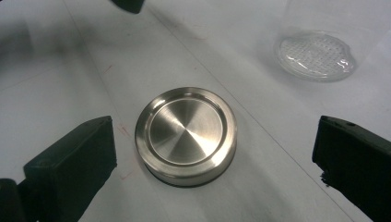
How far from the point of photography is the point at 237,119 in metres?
0.162

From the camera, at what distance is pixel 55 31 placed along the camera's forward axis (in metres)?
0.252

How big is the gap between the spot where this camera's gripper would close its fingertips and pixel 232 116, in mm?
34

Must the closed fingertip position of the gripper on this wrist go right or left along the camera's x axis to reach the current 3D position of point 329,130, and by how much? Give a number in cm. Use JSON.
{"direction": "right", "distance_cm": 4.2}

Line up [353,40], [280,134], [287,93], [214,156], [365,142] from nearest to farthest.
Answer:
1. [365,142]
2. [214,156]
3. [280,134]
4. [287,93]
5. [353,40]

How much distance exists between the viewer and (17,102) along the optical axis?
0.630 ft

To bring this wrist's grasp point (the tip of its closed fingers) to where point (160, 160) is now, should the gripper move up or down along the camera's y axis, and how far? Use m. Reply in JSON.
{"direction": "down", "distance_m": 0.026}

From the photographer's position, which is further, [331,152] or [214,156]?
[214,156]

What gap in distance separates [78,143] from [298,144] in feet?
0.460

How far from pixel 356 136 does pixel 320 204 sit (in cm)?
7.9

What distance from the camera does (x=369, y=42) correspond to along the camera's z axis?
0.644 ft

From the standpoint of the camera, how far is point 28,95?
196 mm

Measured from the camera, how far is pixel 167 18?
9.81 inches

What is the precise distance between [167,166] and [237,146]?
54mm

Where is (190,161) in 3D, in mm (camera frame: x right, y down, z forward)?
(-3, 32, 128)

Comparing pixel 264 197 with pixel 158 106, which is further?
pixel 158 106

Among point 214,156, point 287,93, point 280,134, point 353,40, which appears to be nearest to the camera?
point 214,156

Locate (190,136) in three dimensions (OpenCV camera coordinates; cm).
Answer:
(-0.3, 1.7, 13.7)

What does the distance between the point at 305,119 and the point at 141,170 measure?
0.430 feet

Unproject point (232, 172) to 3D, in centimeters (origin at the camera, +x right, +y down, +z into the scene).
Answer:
(2.6, 4.3, 13.9)

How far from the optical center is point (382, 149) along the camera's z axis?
0.193ft

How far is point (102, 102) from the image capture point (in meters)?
0.182

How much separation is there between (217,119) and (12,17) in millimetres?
330

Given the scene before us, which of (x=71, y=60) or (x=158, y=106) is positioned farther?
(x=71, y=60)

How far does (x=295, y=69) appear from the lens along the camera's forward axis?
7.31 inches

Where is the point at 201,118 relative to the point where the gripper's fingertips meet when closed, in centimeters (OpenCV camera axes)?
(-0.4, -0.1, 3.2)

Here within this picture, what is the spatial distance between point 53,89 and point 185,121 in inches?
5.77
